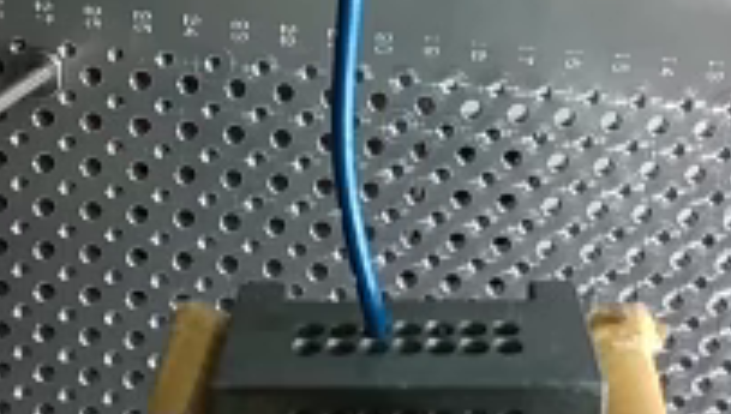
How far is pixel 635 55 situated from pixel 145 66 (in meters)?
0.204

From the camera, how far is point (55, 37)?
45.0 centimetres

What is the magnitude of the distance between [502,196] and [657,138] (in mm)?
70

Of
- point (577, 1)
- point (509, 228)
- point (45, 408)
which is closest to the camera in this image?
point (577, 1)

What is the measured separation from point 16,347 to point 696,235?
0.308 m

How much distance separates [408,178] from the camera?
46.7cm

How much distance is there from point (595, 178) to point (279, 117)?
0.139 metres

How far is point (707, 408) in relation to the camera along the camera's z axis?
50.1 centimetres

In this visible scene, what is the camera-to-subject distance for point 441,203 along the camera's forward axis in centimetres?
47.1

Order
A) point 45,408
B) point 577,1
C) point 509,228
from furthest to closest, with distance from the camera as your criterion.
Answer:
point 45,408
point 509,228
point 577,1

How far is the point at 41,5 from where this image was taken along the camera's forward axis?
44.6 cm

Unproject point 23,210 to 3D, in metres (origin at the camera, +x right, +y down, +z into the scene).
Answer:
(-0.148, 0.001, 0.474)

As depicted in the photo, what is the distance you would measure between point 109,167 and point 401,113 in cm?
12.7

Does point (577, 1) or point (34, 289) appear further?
point (34, 289)

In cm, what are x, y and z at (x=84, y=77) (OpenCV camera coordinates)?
(-11.7, -5.4, 45.6)

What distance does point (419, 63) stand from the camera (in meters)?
0.451

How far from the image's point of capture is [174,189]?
47.0 centimetres

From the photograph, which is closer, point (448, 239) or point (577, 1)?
point (577, 1)

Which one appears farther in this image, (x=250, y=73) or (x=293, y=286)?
(x=293, y=286)

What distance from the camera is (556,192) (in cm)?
46.8

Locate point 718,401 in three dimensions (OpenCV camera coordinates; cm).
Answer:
(16.4, 9.0, 50.2)

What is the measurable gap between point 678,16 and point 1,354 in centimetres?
33.1

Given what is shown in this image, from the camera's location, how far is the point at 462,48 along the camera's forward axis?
448 millimetres
